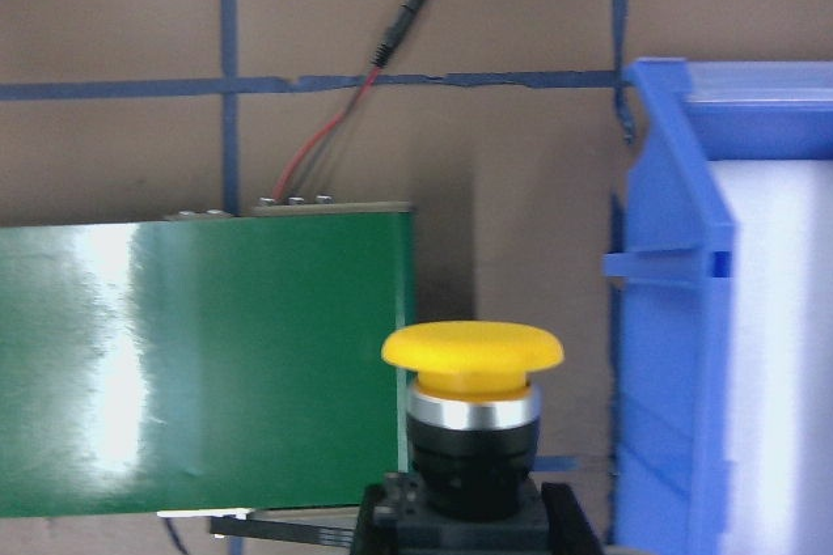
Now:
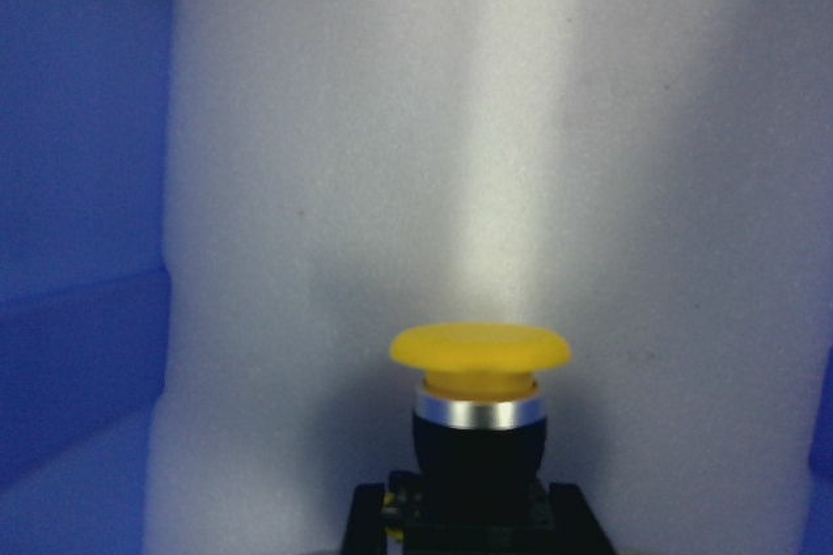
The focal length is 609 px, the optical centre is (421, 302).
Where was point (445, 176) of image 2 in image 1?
[758, 343]
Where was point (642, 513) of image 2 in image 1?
out of view
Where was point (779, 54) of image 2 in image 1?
out of view
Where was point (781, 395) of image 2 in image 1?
out of view
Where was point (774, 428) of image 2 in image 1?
out of view
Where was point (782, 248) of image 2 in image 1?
out of view
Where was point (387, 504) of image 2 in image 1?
on the gripper
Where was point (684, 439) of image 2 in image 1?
out of view
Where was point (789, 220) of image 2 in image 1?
out of view
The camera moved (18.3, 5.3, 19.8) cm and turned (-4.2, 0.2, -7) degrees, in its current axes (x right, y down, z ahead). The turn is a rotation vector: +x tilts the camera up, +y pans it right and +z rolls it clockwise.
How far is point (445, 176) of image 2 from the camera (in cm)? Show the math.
Same point in image 1: (758, 343)
Lens distortion: small
Without the rotation = (758, 343) rotated by (4.2, -0.2, 7) degrees = (749, 339)
Shift in x = 749 − 445 = 304 px
Pixels from centre = 749 − 421 = 328 px
Depth = (focal length × move right − pixels from centre × move ahead) ÷ shift = (609 × 18.3 − 328 × 19.8) ÷ 304 = (11144.7 − 6494.4) ÷ 304 = 4650.3 ÷ 304 = 15.3 cm
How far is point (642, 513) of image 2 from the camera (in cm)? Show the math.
Same point in image 1: out of view, so can't triangulate
Depth ≈ 16.4 cm
